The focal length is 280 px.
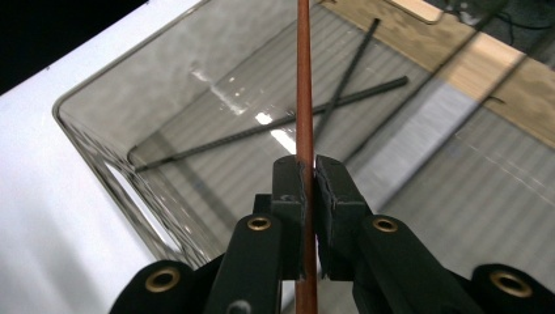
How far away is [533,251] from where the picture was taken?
0.187 metres

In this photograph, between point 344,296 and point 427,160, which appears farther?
point 427,160

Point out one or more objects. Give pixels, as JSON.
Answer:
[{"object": "brown chopstick", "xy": [303, 79]}]

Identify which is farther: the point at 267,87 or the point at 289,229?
the point at 267,87

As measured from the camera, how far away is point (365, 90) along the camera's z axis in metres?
0.238

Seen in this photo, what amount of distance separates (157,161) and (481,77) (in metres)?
0.268

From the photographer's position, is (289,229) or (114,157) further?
(114,157)

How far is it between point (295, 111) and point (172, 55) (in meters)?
0.106

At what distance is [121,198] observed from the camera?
15.1 cm

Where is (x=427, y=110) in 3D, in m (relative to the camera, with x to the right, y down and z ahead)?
(0.124, -0.039, 0.233)

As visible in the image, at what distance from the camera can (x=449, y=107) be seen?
0.232 metres

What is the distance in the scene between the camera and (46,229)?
0.224 meters

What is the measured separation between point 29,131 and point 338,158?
28.3 centimetres

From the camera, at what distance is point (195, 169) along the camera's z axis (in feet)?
0.758

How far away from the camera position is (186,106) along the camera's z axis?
0.257 m

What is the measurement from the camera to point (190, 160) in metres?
0.235

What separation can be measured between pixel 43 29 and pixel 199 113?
0.708 feet

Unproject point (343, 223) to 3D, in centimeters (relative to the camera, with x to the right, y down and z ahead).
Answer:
(1.8, 1.7, 7.6)
